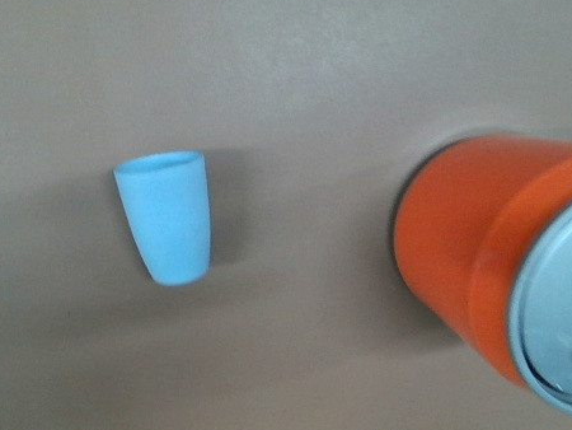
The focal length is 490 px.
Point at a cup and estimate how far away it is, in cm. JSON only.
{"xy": [163, 186], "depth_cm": 39.8}
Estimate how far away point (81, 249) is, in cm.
47.8
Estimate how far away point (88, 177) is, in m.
0.457
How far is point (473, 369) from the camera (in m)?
0.543
